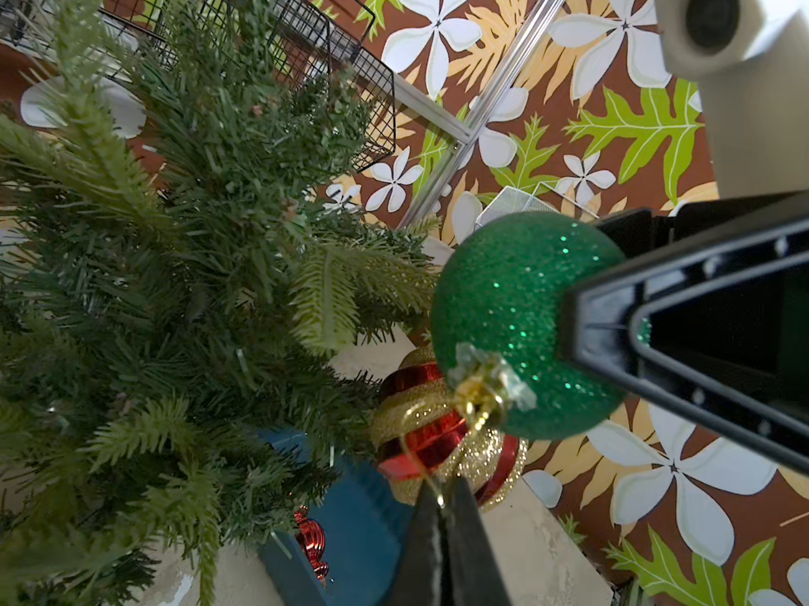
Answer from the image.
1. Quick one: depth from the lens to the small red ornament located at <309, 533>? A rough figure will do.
15 inches
